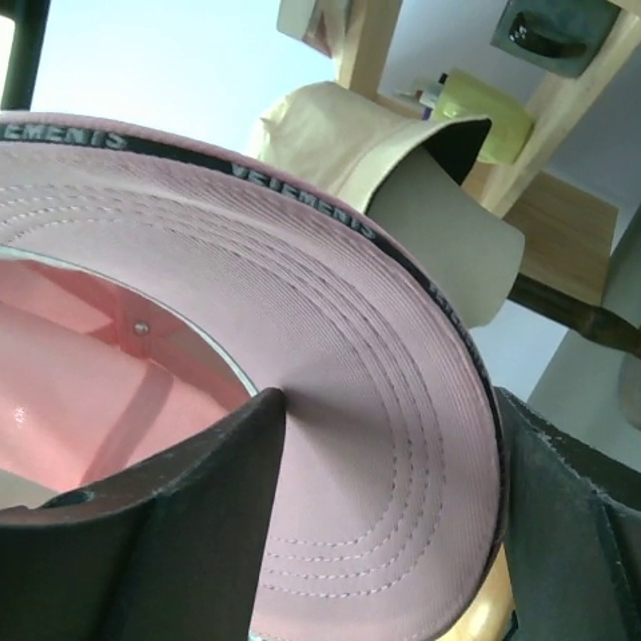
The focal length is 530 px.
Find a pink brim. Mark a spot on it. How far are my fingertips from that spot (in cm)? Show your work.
Where the fingertips would meet: at (384, 396), depth ~ 14.9 cm
Pink brim: at (327, 317), depth ~ 11.9 cm
Ahead = object depth - fingertip depth = 11.9 - 14.9 = -3.0 cm
Right of the fingertips ~ -1.2 cm
Down from the fingertips ~ -2.2 cm
Total distance = sqrt(ahead**2 + right**2 + down**2) = sqrt((-3.0)**2 + (-1.2)**2 + (-2.2)**2) = 3.9 cm
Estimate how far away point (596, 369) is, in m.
0.69
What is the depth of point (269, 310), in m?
0.12
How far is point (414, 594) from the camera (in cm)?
14.2
